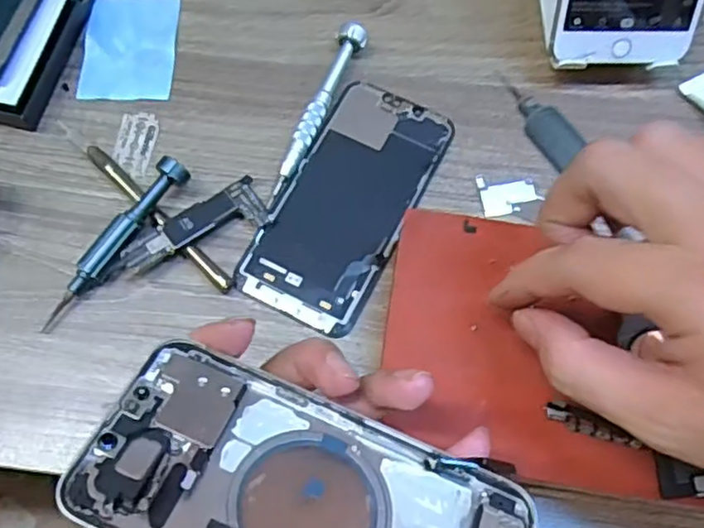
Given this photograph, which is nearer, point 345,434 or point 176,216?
point 345,434

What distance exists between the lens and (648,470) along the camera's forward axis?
27.3 cm

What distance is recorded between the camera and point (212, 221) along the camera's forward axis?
0.344m

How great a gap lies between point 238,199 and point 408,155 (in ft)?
0.320

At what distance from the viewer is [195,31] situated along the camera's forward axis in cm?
39.6

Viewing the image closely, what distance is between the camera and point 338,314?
0.337 metres

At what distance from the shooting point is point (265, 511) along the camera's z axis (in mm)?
215

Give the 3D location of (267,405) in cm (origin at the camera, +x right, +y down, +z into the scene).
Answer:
(-3.0, 5.1, 23.8)

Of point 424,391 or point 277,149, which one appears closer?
point 424,391

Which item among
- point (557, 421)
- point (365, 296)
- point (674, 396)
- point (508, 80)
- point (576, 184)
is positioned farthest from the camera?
point (508, 80)

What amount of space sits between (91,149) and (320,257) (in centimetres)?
14.0

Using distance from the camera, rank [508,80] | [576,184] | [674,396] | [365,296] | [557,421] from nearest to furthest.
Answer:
[674,396], [576,184], [557,421], [365,296], [508,80]

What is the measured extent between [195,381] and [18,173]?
204 millimetres

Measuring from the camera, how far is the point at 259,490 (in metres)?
0.220

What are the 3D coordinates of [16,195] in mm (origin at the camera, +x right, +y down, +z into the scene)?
(-182, -37, 360)

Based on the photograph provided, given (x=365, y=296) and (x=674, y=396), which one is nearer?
(x=674, y=396)

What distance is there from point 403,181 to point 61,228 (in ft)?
0.609

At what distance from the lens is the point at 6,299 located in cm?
33.8

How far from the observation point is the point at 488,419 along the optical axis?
28.4cm

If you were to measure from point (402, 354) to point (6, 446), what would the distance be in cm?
19.4

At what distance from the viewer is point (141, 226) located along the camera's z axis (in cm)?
34.2

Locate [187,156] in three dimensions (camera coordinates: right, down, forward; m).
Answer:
(-0.091, -0.060, 0.367)

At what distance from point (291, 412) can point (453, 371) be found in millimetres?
86
